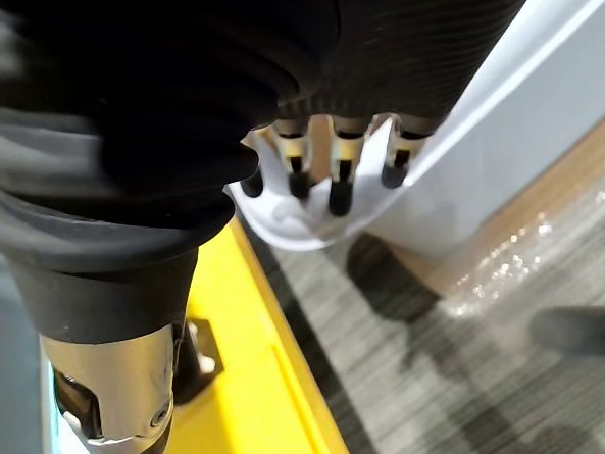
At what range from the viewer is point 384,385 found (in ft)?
1.818

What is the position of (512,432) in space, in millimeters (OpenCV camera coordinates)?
(317, 309, 447)

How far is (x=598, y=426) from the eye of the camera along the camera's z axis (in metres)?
0.398

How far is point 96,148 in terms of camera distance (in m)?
0.045

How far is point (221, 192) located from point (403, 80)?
0.052 meters

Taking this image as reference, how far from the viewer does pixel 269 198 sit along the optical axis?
178 mm

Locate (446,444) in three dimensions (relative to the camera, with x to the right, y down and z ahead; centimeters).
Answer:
(23.4, 35.2, 48.4)

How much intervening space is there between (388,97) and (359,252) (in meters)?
0.576

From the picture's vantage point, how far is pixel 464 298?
52.5 cm

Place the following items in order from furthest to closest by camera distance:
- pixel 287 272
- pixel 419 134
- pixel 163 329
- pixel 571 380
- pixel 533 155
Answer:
pixel 287 272 > pixel 571 380 > pixel 533 155 > pixel 419 134 > pixel 163 329

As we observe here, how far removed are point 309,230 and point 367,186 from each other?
38 millimetres

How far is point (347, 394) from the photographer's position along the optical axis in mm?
582

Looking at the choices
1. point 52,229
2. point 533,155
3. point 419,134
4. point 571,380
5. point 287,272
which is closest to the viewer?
point 52,229

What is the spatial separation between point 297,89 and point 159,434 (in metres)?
0.088

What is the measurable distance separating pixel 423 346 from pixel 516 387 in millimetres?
141

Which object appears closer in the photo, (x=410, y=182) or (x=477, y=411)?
(x=410, y=182)

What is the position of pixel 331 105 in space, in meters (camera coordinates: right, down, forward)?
(0.008, -0.034, 0.087)

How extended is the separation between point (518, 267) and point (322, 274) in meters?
0.358

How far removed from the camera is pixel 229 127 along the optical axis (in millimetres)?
56

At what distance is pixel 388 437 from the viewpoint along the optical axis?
0.528m

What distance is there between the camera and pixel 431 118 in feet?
0.328

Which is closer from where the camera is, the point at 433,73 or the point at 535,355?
the point at 433,73

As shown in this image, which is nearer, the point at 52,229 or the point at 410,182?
the point at 52,229
